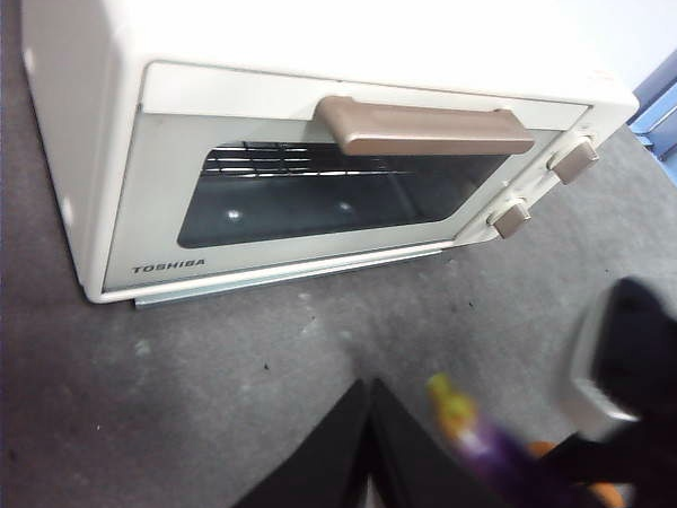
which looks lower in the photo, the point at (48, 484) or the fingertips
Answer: The point at (48, 484)
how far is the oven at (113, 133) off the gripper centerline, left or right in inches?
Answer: Left by 4.0 in
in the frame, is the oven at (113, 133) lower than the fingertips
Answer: No
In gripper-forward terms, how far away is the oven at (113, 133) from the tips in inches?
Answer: 4.2 in
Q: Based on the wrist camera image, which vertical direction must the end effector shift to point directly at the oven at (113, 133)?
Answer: Up
